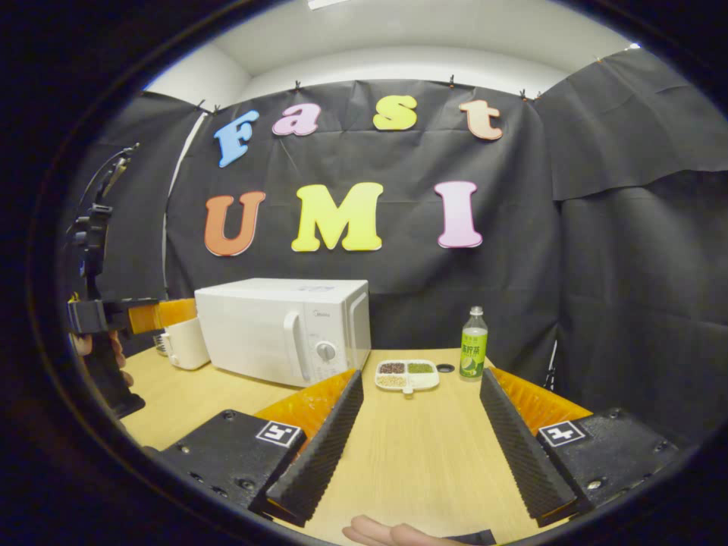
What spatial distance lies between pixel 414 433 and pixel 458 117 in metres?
1.226

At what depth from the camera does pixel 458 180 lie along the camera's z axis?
0.804 meters

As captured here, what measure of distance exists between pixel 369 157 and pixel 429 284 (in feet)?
2.004

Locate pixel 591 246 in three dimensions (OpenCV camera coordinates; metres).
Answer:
(0.729, -0.106, 0.526)

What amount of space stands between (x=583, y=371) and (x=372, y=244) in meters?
0.927

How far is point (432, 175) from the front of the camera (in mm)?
825

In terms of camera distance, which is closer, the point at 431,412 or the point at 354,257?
the point at 431,412

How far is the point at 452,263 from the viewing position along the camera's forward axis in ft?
2.661

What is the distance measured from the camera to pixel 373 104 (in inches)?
34.11

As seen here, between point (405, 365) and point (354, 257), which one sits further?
point (354, 257)

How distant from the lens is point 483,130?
0.775m

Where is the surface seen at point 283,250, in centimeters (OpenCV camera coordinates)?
(-31.9, -9.9, 92.1)

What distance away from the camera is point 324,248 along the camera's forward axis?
0.902 metres

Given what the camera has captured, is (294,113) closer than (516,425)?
No

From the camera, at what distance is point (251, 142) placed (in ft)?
2.922

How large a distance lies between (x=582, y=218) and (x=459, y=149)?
56.5 centimetres

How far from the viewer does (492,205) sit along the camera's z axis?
0.771 m

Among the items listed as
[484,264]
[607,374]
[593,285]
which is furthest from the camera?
[484,264]

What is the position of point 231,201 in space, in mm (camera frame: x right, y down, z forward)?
(-591, -343, 902)

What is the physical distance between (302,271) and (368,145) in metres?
0.625

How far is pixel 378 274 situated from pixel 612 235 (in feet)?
2.671

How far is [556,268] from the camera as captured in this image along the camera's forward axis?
0.710m

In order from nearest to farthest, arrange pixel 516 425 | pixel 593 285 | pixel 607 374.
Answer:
pixel 516 425 → pixel 607 374 → pixel 593 285
